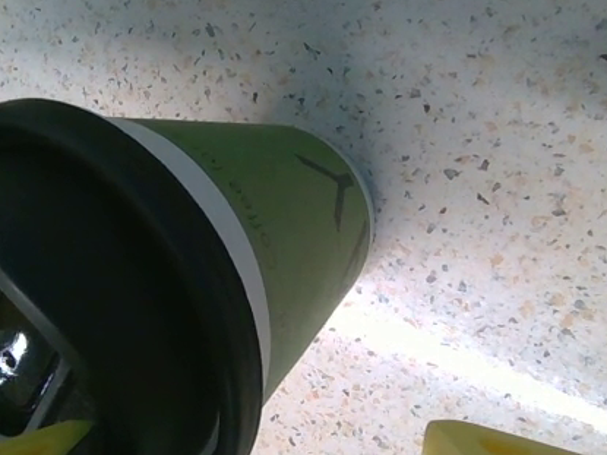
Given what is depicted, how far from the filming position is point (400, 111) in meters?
0.18

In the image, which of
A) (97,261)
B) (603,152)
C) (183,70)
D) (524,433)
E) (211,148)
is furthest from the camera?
(183,70)

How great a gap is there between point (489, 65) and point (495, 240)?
51mm

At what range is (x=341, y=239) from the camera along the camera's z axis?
14.8 cm

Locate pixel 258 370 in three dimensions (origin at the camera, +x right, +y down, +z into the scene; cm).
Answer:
(-0.8, 2.4, 9.5)

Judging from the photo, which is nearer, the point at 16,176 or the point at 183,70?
the point at 16,176

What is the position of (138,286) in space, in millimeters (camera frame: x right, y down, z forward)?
(-25, 9, 85)

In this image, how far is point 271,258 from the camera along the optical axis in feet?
0.35

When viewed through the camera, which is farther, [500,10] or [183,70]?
[183,70]

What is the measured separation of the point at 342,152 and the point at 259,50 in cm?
4.7

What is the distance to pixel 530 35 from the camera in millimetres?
162

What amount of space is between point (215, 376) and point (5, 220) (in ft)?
0.13

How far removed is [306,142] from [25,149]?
0.09m

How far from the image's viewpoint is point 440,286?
188 millimetres

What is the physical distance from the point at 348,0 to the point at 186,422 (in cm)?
14.0

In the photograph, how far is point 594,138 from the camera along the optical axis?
16.1 cm

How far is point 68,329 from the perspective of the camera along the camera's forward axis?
0.08 m

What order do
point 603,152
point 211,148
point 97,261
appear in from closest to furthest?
point 97,261 < point 211,148 < point 603,152

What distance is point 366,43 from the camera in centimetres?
18.1

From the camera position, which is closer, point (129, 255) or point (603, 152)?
point (129, 255)

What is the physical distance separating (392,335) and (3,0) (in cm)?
21.8

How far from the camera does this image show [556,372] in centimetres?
17.9

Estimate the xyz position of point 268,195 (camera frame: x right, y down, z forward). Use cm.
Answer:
(-0.7, -0.7, 11.7)
